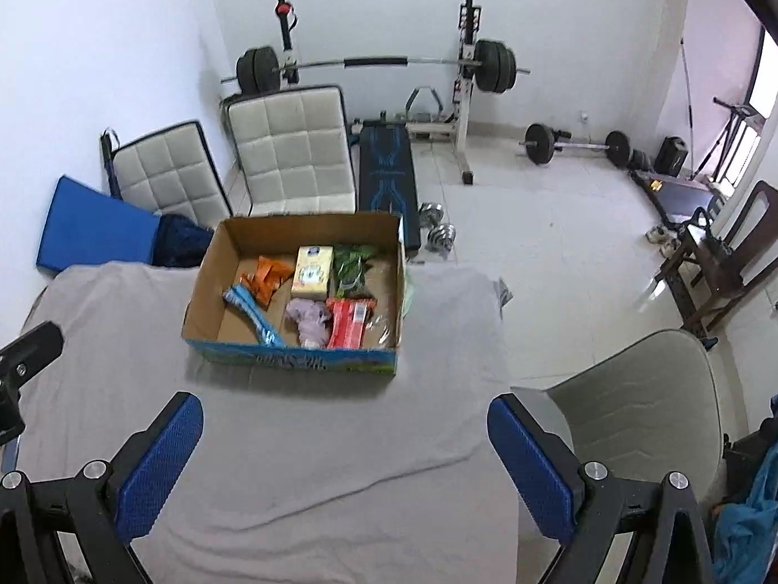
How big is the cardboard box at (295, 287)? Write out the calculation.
True span ~ 34.4 cm
Edges: (195, 283), (402, 293)
Apparent span = sqrt((402 - 195)**2 + (293 - 283)**2) = 207 px
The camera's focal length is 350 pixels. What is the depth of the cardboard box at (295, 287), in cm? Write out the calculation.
Depth = focal length * true span / apparent span = 350 * 34.4 / 207 = 58.2 cm
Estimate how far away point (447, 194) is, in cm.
177.1
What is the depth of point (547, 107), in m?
1.80
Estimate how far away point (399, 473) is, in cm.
42.5
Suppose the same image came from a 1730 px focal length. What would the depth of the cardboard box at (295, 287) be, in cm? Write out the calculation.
Depth = focal length * true span / apparent span = 1730 * 34.4 / 207 = 287.5 cm
